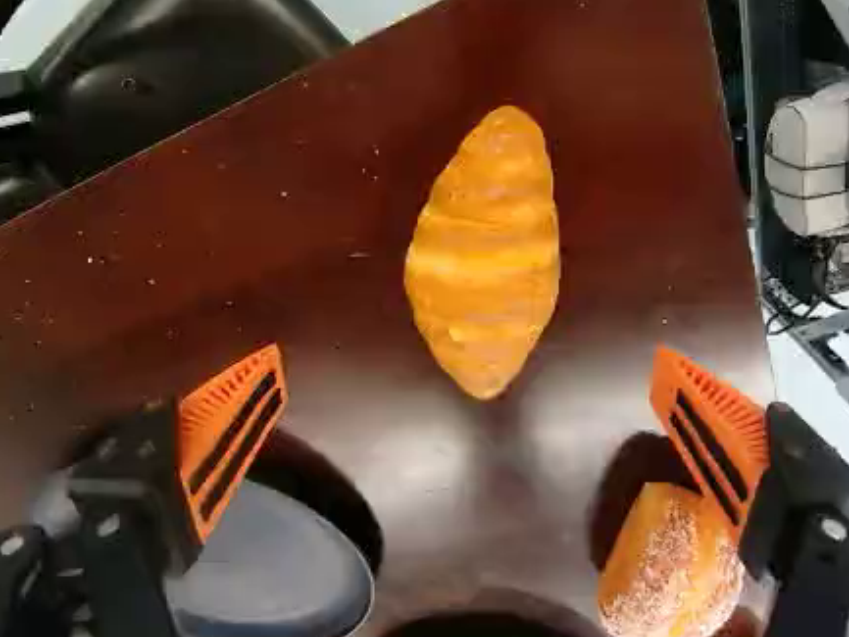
Planning a pinch grasp: is the croissant at 481,257 narrower than the 3 cm finger gap?
(A) Yes
(B) No
=> (B) No
Length of the croissant at 481,257 (longest side)?
(A) 3.8 cm
(B) 11.6 cm
(C) 2.2 cm
(D) 6.6 cm
=> (B) 11.6 cm
Tell me how far it is between the sugared bun at 673,575 and the croissant at 481,257.
(A) 181.6 cm
(B) 90.1 cm
(C) 22.2 cm
(D) 44.7 cm
=> (C) 22.2 cm
Compare the sugared bun at 673,575 with the croissant at 481,257: which one is closer to the camera?
(A) the sugared bun
(B) the croissant
=> (B) the croissant
